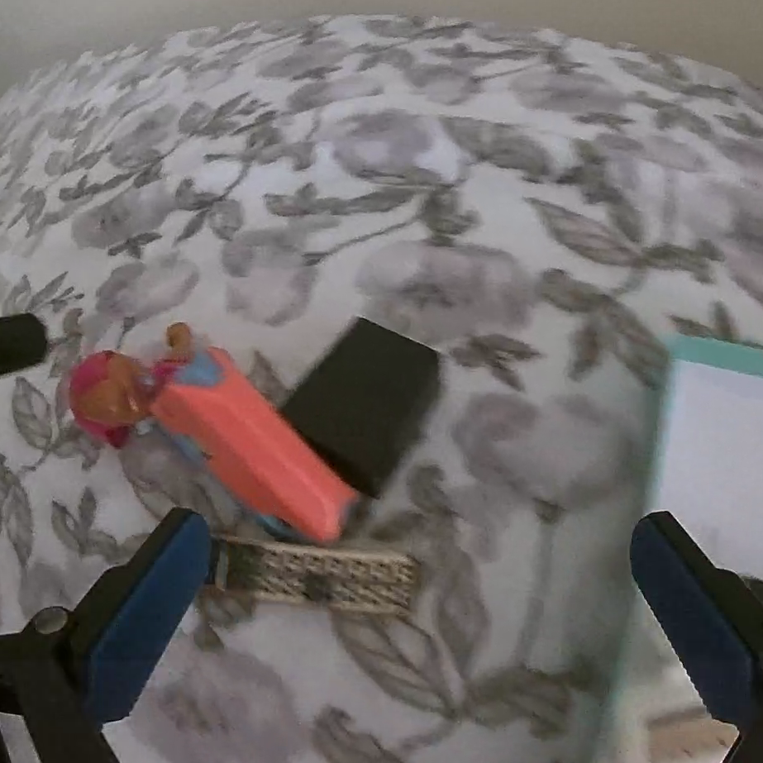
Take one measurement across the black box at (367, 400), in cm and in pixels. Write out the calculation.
Actual span ≈ 5.2 cm
Edge pixels: (323, 459), (412, 340)
Span in the image = √((412 - 323)² + (459 - 340)²) = 149 px
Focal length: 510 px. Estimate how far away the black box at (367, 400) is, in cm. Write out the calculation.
Depth = focal length · actual span / span in the image = 510 · 5.2 / 149 = 17.8 cm
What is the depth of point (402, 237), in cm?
23.6
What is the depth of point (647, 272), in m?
0.21
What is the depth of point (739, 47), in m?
0.30
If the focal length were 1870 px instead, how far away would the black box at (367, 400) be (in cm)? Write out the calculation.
Depth = focal length · actual span / span in the image = 1870 · 5.2 / 149 = 65.3 cm
